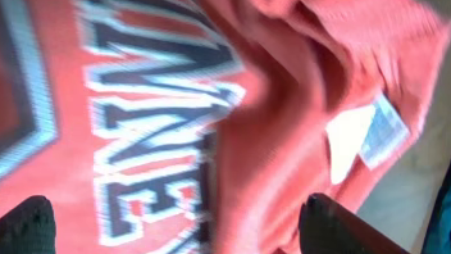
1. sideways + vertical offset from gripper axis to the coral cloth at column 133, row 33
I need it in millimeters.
Move 11 mm left and 31 mm up.
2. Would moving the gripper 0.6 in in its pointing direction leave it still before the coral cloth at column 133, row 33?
yes
